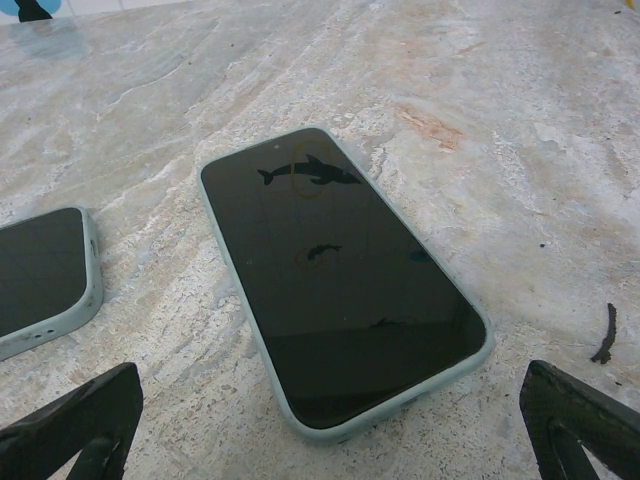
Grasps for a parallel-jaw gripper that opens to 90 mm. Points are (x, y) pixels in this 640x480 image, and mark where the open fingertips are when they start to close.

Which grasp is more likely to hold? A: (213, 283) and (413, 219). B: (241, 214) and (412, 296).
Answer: A

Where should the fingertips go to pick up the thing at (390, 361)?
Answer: [[214, 288], [405, 208]]

